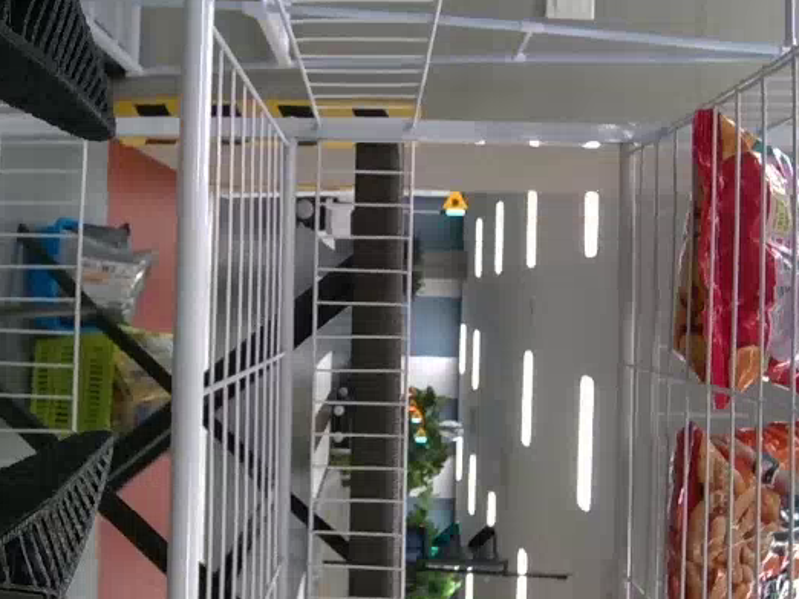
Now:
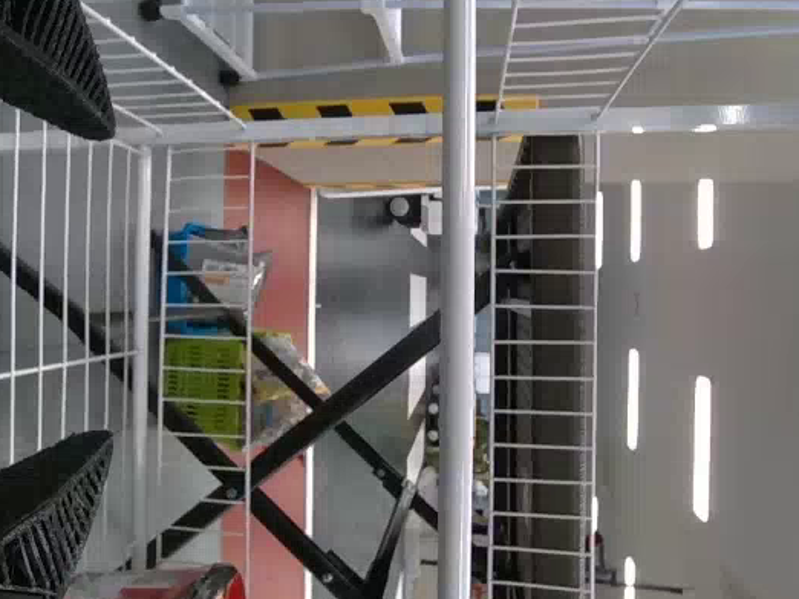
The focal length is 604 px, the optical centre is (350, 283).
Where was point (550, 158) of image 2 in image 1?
[372, 164]
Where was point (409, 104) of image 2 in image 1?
[296, 108]
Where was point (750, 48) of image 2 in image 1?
[613, 72]
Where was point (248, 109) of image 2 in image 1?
[134, 104]
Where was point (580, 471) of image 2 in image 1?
[394, 457]
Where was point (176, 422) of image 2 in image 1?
[19, 417]
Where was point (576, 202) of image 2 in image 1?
[393, 206]
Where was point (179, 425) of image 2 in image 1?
[23, 421]
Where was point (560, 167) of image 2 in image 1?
[379, 172]
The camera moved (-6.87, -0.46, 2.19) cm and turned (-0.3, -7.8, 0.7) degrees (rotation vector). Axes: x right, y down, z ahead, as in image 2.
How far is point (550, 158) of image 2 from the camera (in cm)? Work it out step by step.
Match in image 1: (372, 164)
Lens distortion: small
Corrected for the turn = (372, 164) rotated by (0.3, 7.8, -0.7) degrees = (454, 158)
Shift in x = 454 - 550 = -96 px
Pixels from centre = 454 - 350 = 104 px
Depth = (focal length * move right - pixels from centre * move ahead) / shift = (604 * (-6.87) - 104 * 2.19) / (-96) = (-4149.48 - 227.76) / (-96) = -4377.24 / (-96) = 45.6 cm
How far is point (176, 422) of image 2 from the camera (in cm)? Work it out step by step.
Match in image 1: (19, 417)
Lens distortion: small
Corrected for the turn = (19, 417) rotated by (0.3, 7.8, -0.7) degrees = (121, 409)
Shift in x = 121 - 176 = -55 px
Pixels from centre = 121 - 350 = -229 px
Depth = (focal length * move right - pixels from centre * move ahead) / shift = (604 * (-6.87) - (-229) * 2.19) / (-55) = (-4149.48 - (-501.51)) / (-55) = -3647.97 / (-55) = 66.3 cm
